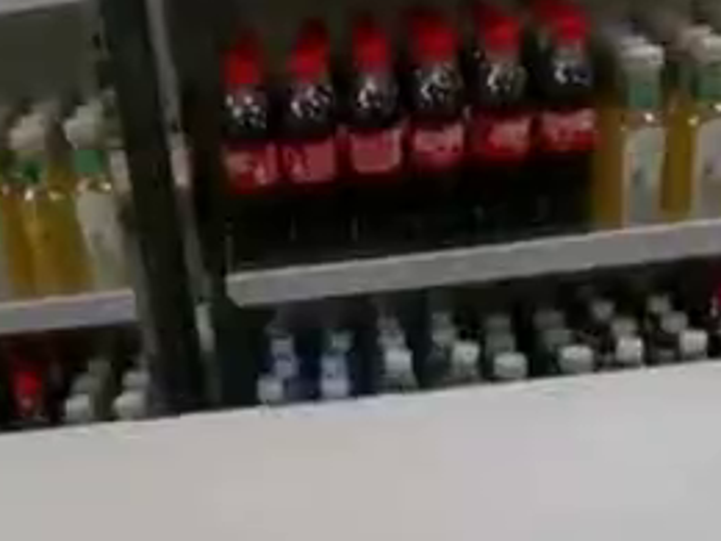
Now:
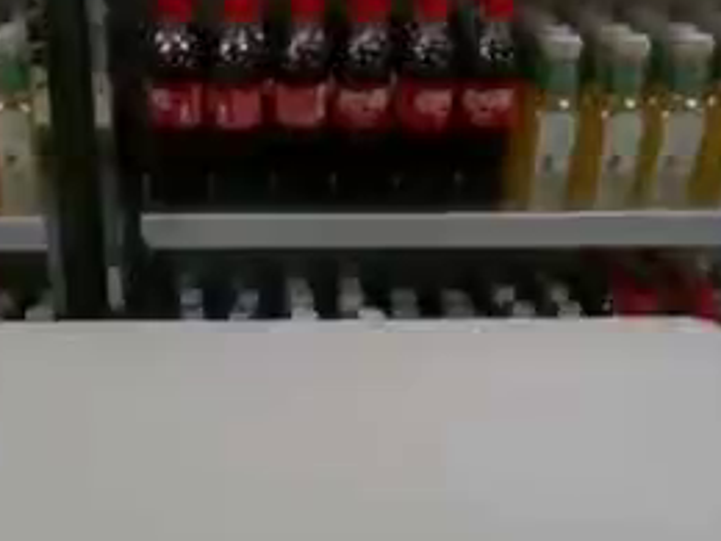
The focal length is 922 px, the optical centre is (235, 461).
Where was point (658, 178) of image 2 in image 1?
out of view
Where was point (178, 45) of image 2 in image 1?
[249, 108]
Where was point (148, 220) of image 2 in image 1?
[232, 281]
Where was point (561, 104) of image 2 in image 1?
[646, 117]
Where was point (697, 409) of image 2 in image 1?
out of view
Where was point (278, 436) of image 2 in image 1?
[386, 526]
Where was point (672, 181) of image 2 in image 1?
out of view
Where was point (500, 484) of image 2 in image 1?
out of view
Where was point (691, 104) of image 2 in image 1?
out of view
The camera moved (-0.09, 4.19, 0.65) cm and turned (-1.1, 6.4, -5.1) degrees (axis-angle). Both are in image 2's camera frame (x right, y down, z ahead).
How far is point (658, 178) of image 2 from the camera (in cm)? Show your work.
In image 1: out of view, so can't triangulate
Depth ≈ 107.1 cm
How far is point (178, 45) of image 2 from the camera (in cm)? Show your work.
In image 1: (249, 108)
Lens distortion: small
Corrected for the turn = (249, 108) rotated by (1.1, -6.4, 5.1) degrees = (178, 85)
Disparity in y = 85 - 45 = 40 px
Pixels from centre = 85 - 461 = -376 px
Depth = (focal length × move down - pixels from centre × move ahead) / disparity = (922 × 4.19 - (-376) × 0.65) / 40 = (3863.18 - (-244.4)) / 40 = 4107.58 / 40 = 102.7 cm
